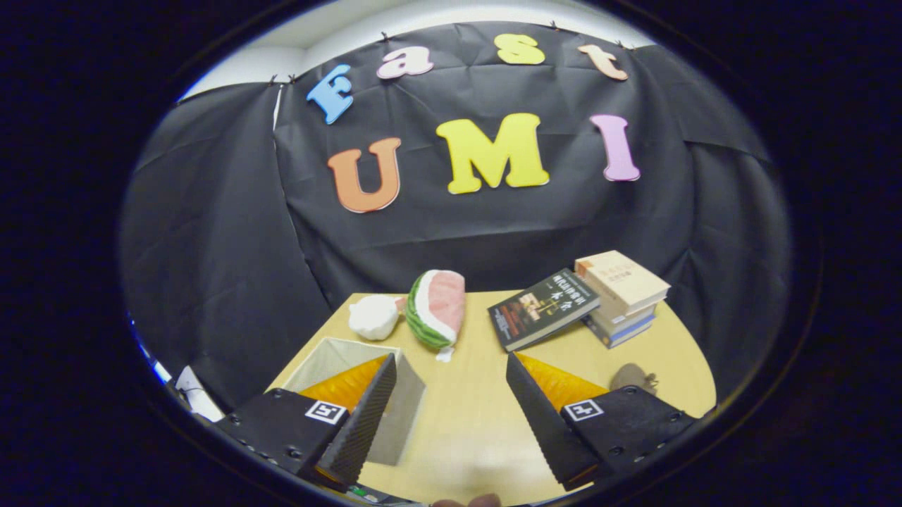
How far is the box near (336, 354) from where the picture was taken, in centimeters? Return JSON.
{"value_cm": 41.8}
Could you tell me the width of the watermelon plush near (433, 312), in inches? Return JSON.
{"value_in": 5.8}
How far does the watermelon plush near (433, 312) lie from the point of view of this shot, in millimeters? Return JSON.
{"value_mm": 528}
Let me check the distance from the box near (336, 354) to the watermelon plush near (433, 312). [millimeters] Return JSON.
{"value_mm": 266}
